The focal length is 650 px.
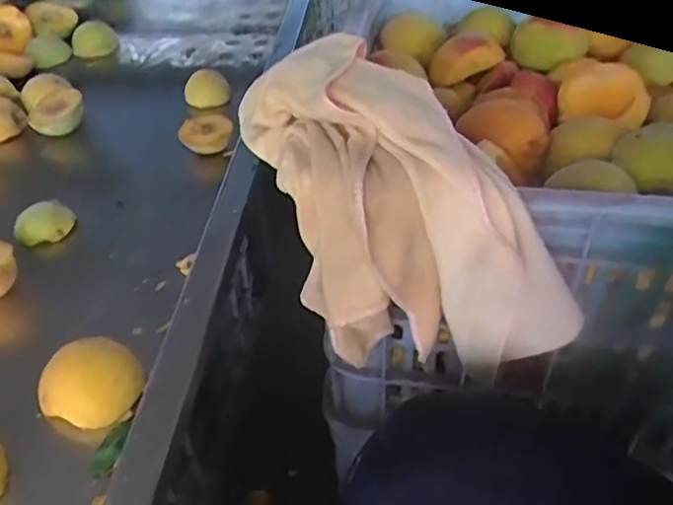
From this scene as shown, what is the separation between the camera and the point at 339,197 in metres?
0.38

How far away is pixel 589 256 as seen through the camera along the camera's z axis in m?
0.40

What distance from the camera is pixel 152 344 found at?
514 mm

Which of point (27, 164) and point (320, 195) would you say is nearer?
point (320, 195)

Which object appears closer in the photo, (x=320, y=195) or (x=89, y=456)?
(x=320, y=195)

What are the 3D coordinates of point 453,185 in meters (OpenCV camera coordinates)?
(0.065, -0.037, 0.359)

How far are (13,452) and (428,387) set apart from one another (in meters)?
0.31

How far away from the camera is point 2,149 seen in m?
0.74

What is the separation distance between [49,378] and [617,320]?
15.41 inches

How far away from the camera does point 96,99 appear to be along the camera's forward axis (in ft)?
3.00

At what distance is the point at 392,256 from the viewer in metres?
0.38

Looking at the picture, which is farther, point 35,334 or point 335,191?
point 35,334

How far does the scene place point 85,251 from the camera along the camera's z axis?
23.65 inches

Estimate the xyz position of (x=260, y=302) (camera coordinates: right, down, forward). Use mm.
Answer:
(-107, 70, 907)

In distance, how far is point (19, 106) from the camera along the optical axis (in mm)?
761

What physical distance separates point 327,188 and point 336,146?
0.098 feet

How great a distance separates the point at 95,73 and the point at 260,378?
0.49 m

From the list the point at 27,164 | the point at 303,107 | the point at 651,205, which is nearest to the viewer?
the point at 651,205

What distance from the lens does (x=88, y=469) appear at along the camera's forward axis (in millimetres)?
427

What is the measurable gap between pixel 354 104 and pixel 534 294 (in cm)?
15.9

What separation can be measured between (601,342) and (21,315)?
0.47m

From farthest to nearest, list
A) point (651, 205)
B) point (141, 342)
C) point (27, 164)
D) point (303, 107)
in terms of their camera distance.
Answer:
point (27, 164) → point (141, 342) → point (303, 107) → point (651, 205)

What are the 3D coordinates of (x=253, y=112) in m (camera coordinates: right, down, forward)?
(-0.059, -0.098, 0.455)
